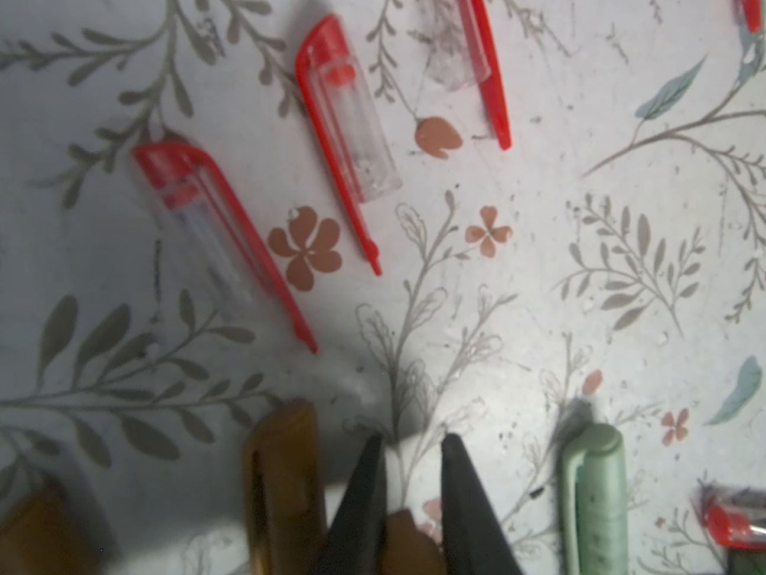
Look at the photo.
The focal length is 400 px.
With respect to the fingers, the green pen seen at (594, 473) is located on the right.
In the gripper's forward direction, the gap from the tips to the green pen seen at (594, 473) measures 0.7cm.
